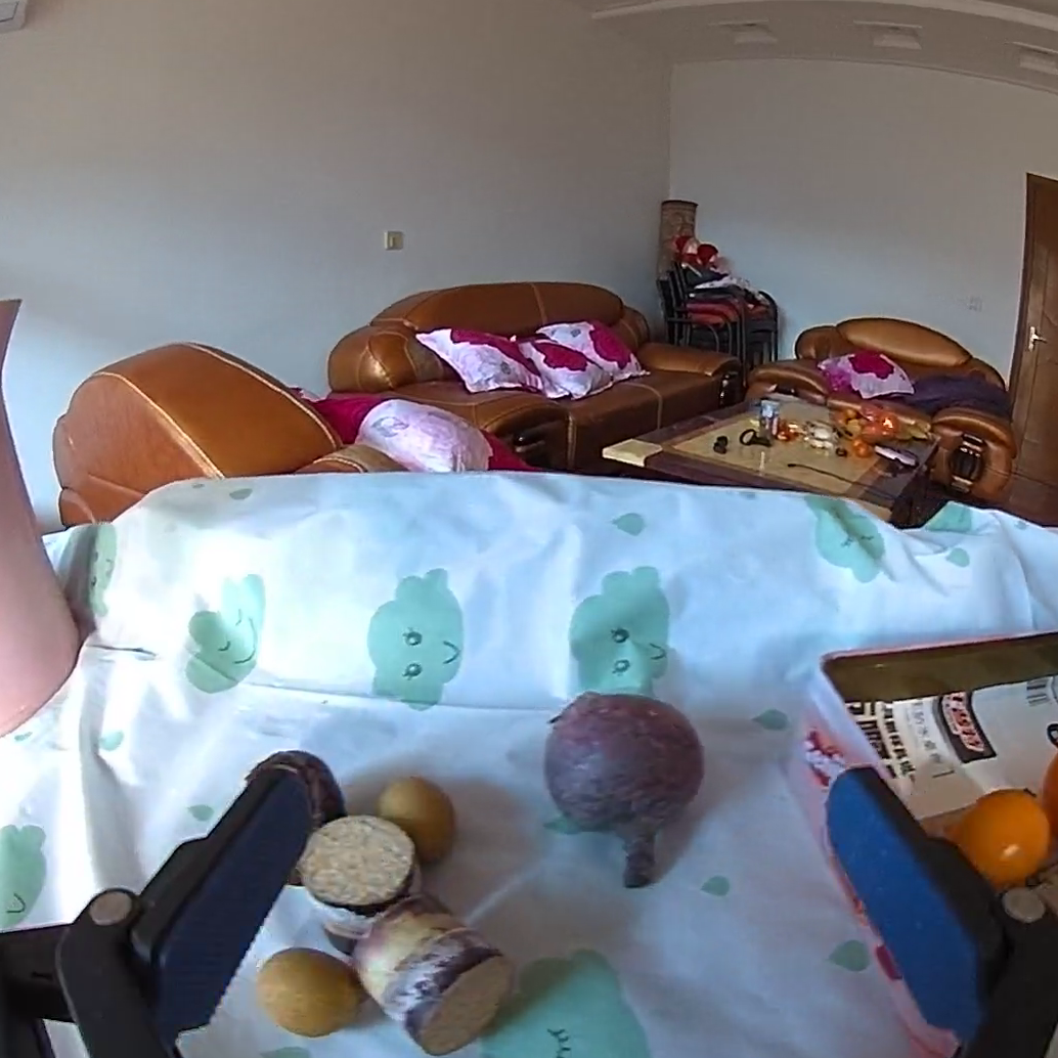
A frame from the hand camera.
direct distance the pink tin at [994, 658]–the round purple fruit at [622, 781]: 18.4 cm
the round purple fruit measured width: 4.7 cm
the pink tin/the round purple fruit farther from lens: the pink tin
